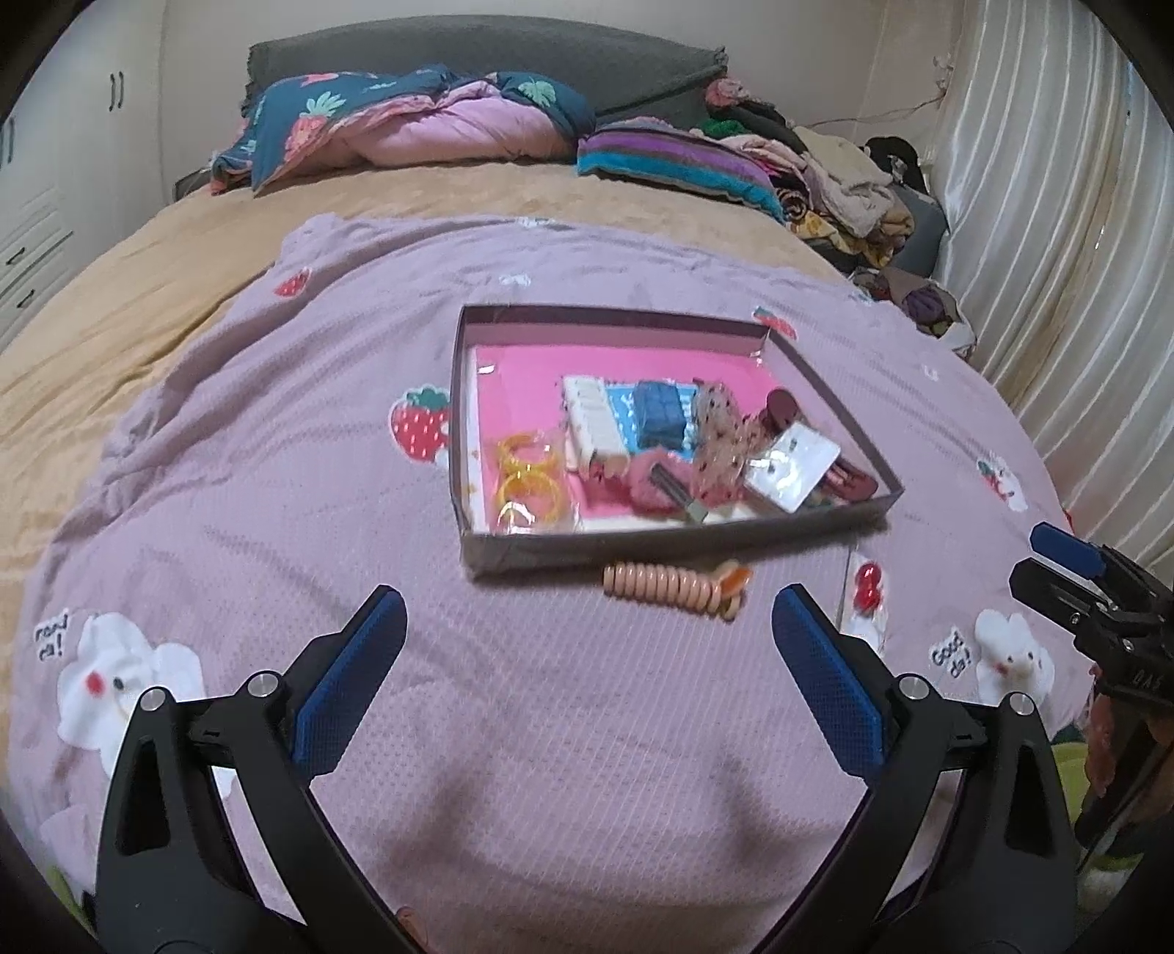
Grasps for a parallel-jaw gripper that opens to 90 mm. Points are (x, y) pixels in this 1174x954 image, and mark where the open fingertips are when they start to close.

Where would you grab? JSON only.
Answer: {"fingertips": [[834, 599], [885, 583]]}

